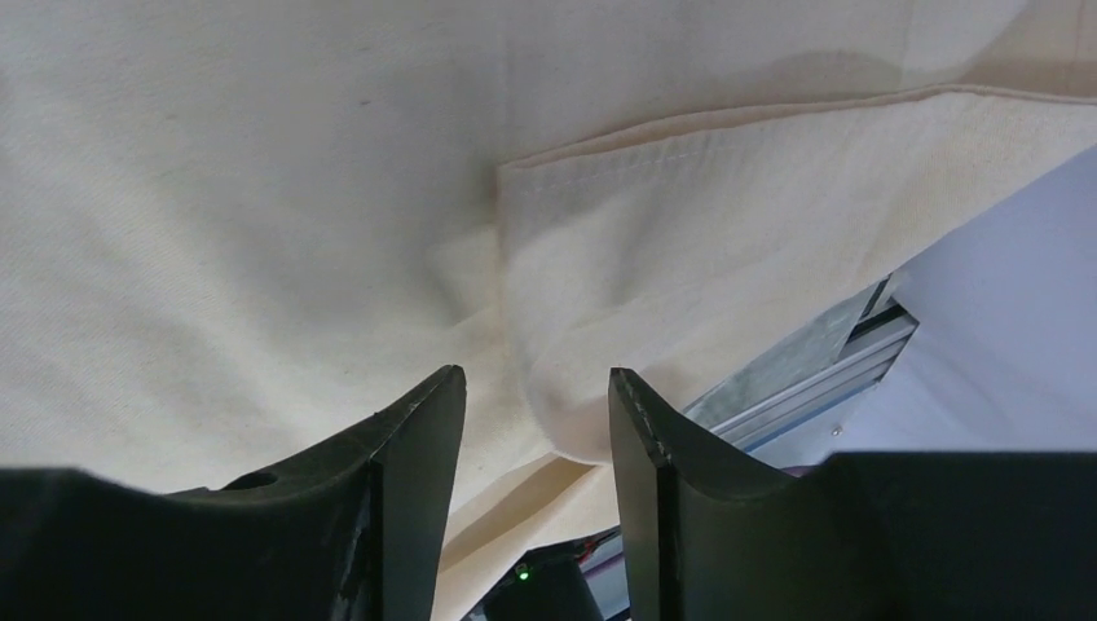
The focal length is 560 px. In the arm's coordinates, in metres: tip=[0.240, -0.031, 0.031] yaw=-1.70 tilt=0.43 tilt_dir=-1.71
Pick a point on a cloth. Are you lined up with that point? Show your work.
Cloth: at (272, 251)
Spot straight below the gripper: (517, 340)
Offset right in the image ≈ -0.047 m
Offset up in the image ≈ 0.046 m
Image right, in the arm's axes = (cos(yaw), sin(yaw)) = (cos(-1.70), sin(-1.70)) = (-0.129, -0.992)
Image up, in the arm's axes = (-sin(yaw), cos(yaw)) = (0.992, -0.129)
Move = offset right × image right + offset up × image up = -0.047 × (-0.129, -0.992) + 0.046 × (0.992, -0.129) = (0.052, 0.041) m
Target = tip + move = (0.240, -0.031) + (0.052, 0.041) = (0.292, 0.010) m
Distance to move = √(0.052² + 0.041²) = 0.066 m
Lined up (within 0.02 m)? 0.066 ≥ 0.02, so no
